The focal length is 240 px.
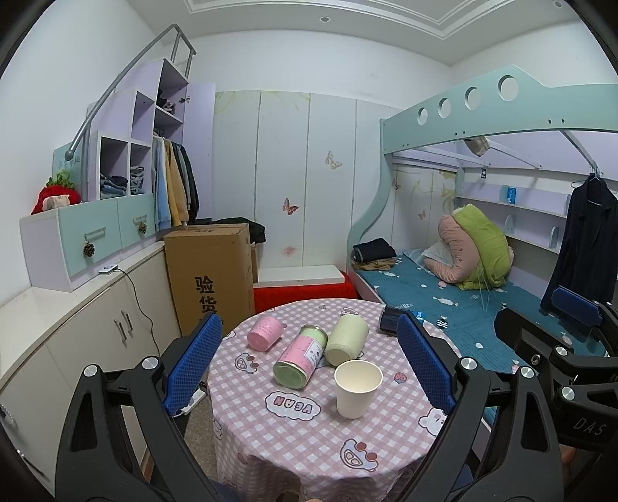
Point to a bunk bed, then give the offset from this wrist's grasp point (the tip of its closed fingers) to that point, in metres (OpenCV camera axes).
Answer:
(464, 294), offset (1.047, 0.276, 1.213)

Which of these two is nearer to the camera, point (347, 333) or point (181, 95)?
point (347, 333)

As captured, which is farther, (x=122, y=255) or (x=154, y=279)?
(x=154, y=279)

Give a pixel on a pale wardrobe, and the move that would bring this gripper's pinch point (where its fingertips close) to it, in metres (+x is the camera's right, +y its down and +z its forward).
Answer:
(294, 174), offset (-0.124, -0.626, 1.703)

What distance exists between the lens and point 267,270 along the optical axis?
6.265ft

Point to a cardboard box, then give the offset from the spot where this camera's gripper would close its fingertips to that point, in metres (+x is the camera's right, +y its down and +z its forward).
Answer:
(211, 270), offset (-0.521, 0.085, 1.047)

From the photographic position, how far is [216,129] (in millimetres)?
1635

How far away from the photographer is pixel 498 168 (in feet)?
4.910

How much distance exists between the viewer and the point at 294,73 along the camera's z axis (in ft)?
5.286

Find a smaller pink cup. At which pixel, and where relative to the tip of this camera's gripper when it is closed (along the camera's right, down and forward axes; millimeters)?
(265, 332), offset (-97, 152, 366)

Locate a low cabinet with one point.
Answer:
(77, 328)

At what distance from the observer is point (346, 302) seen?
73.8 centimetres

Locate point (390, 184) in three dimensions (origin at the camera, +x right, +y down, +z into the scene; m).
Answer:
(0.705, -0.560, 1.932)

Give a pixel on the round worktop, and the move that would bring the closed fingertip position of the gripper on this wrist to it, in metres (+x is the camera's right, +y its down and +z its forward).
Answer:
(309, 444), offset (0.000, 0.265, 0.139)

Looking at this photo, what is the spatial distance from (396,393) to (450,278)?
1405 mm

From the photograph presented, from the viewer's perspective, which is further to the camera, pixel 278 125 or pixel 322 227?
pixel 322 227

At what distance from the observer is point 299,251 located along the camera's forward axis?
200.2 cm

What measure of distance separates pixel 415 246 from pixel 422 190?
0.540 m

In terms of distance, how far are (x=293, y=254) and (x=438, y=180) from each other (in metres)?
1.565

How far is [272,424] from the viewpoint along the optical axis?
0.305 meters

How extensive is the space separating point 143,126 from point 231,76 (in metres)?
0.939

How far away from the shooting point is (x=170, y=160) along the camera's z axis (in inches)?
48.01

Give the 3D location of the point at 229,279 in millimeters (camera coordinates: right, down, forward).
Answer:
(-428, 166, 1212)
